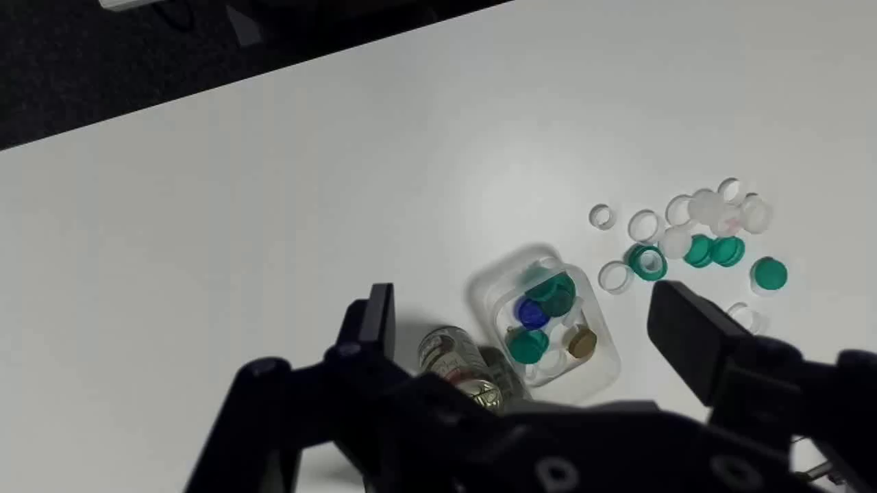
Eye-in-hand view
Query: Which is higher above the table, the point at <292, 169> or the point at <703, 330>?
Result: The point at <703, 330> is higher.
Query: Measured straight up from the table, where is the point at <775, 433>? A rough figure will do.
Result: It's 0.43 m up.
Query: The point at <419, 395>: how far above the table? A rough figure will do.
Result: It's 0.40 m up.
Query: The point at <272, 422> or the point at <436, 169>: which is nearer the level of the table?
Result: The point at <436, 169> is lower.
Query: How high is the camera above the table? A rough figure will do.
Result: It's 0.48 m up.
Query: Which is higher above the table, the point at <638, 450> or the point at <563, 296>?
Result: It's the point at <638, 450>.
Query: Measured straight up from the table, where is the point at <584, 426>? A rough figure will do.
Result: Its height is 0.42 m.
